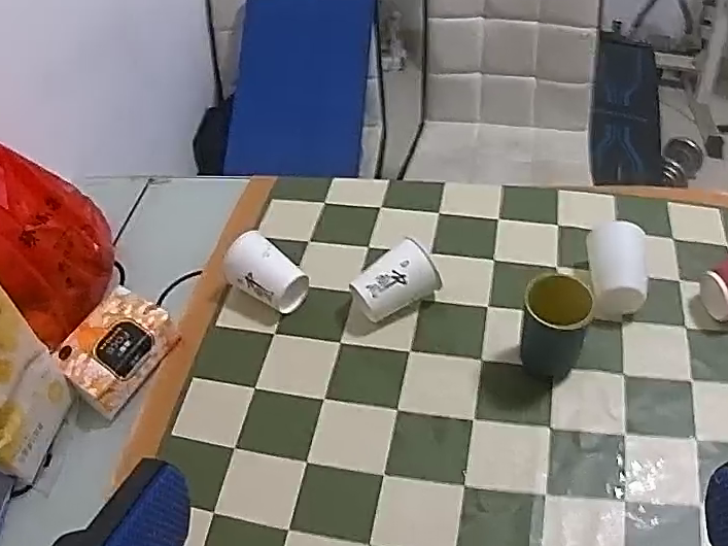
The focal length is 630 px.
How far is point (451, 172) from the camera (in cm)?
138.2
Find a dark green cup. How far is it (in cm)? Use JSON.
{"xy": [556, 315], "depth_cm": 65.4}
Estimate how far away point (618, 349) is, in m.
0.70
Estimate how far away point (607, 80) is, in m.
2.08
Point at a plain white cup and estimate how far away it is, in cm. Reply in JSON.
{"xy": [620, 241], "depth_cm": 72.0}
